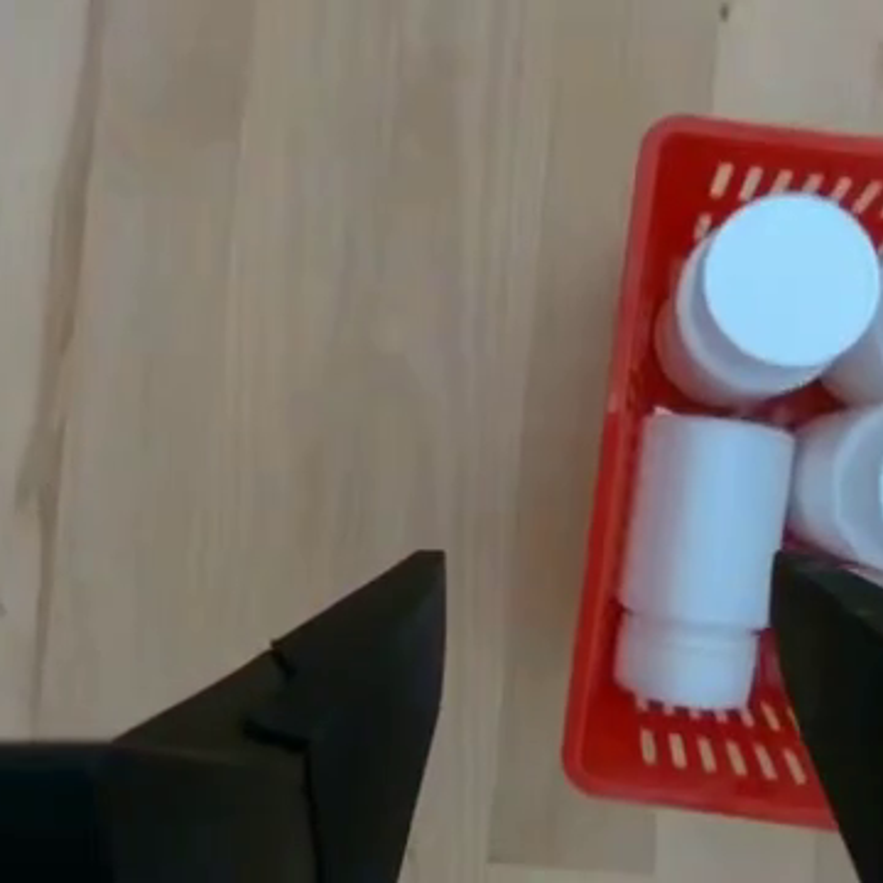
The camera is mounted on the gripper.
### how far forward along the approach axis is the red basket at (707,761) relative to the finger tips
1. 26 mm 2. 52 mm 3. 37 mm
2

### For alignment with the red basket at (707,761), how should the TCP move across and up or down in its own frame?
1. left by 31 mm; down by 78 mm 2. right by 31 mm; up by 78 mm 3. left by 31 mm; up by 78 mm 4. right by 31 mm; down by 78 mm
4

